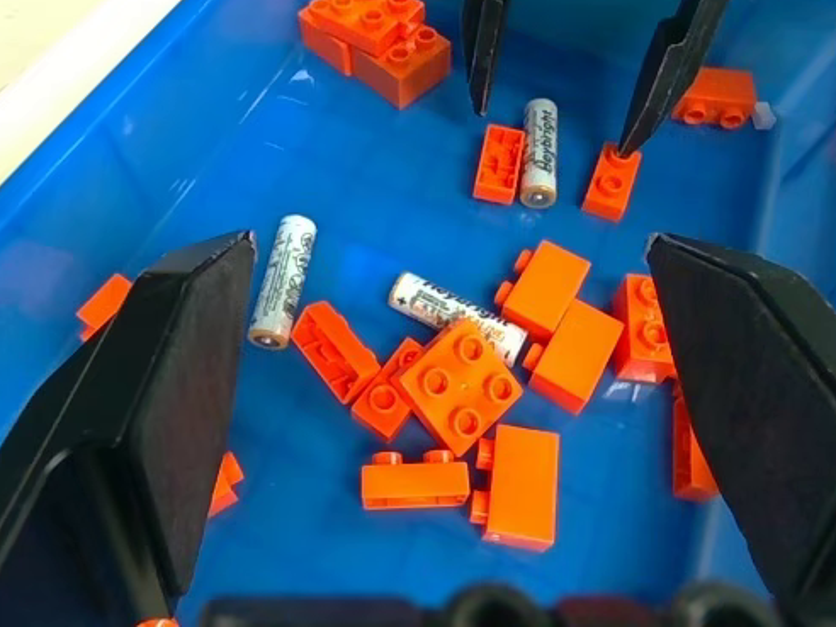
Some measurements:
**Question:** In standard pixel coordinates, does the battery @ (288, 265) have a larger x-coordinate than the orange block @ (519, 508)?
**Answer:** No.

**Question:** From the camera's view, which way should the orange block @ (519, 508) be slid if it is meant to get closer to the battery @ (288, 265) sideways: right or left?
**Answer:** Left.

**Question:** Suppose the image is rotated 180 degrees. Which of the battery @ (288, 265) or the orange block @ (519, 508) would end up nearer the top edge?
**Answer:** The orange block.

